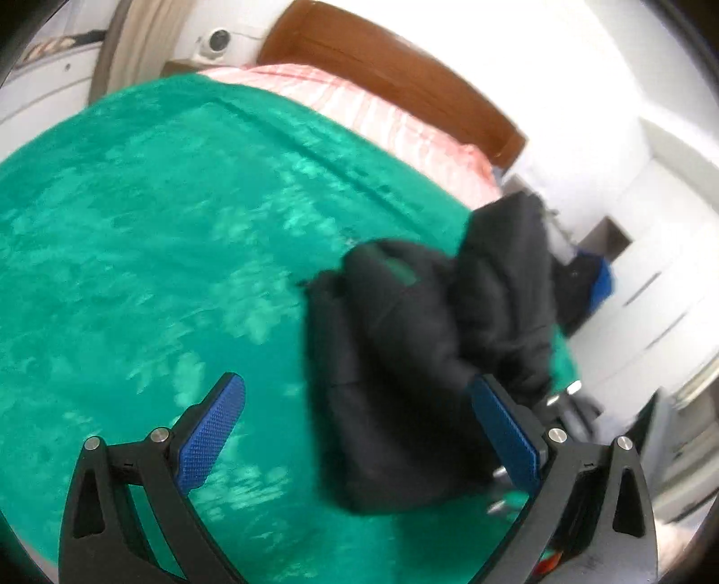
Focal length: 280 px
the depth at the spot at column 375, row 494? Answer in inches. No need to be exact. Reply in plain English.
7 inches.

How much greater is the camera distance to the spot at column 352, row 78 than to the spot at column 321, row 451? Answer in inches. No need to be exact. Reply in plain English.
41 inches farther.

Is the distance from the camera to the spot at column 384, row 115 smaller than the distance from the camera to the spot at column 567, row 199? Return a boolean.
True

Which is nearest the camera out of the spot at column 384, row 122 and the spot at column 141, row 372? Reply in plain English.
That would be the spot at column 141, row 372.

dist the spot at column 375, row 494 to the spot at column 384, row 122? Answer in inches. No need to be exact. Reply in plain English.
roughly 57 inches

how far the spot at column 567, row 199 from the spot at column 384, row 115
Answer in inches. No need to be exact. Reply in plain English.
Just about 72 inches.

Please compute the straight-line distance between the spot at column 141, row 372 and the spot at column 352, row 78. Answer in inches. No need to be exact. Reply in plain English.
About 69 inches.

